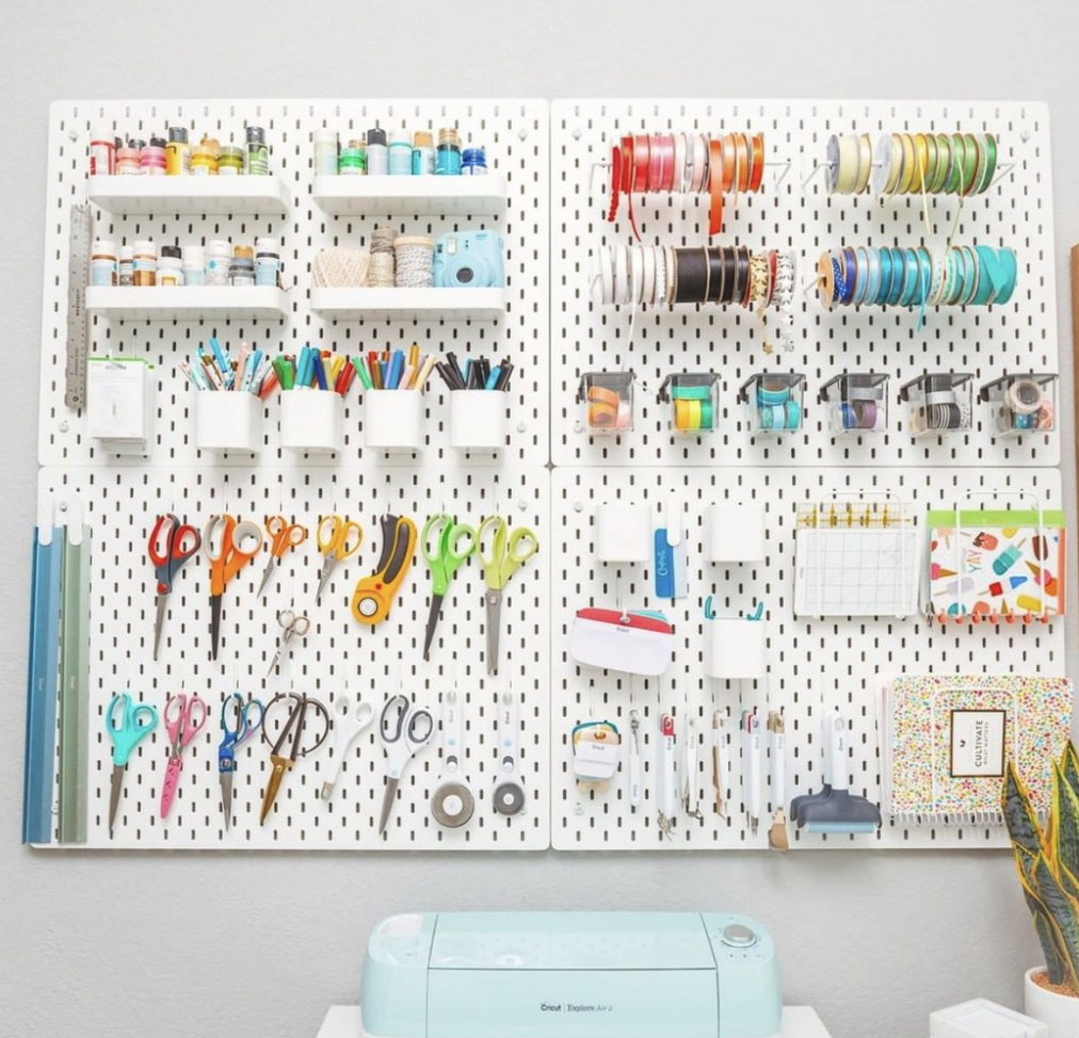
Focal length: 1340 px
In real life, the metal ruler is about 0.31 metres long.
For the metal ruler, the width is 0.03 metres.
Relative to the camera, the orange handled scissors at [227, 561] sits at a depth of 2.01 metres.
Setting the orange handled scissors at [227, 561] against the machine lid, the bigger one is the machine lid.
